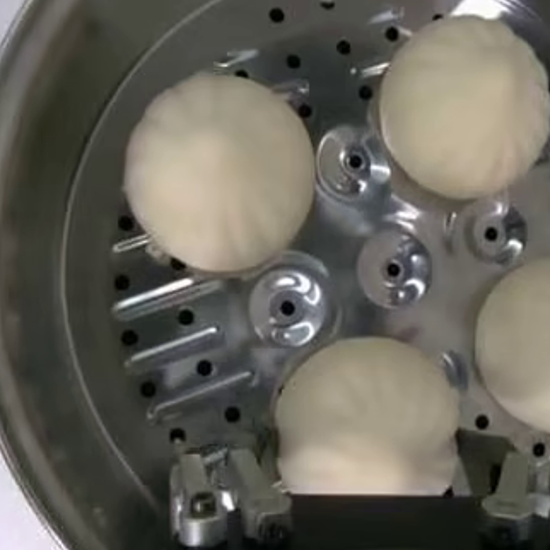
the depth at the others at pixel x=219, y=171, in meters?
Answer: 0.202 m
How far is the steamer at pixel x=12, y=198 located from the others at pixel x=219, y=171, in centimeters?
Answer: 6.7 cm
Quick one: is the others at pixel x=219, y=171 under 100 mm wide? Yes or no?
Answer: Yes
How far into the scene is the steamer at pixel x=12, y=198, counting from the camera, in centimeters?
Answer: 17.5 cm
